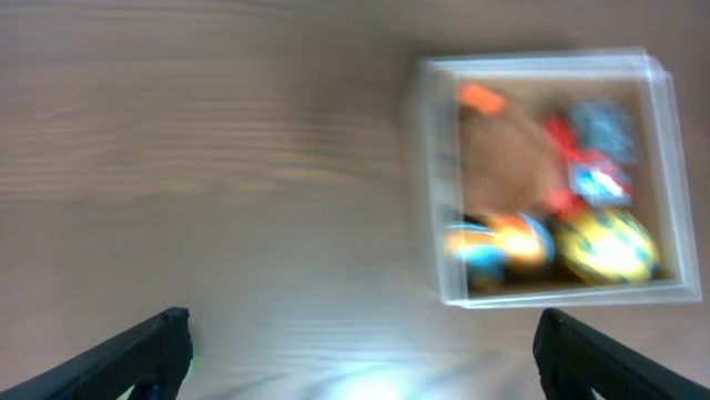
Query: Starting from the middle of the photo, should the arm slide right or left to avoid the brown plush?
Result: left
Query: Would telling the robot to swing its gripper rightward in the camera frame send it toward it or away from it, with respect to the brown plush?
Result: toward it
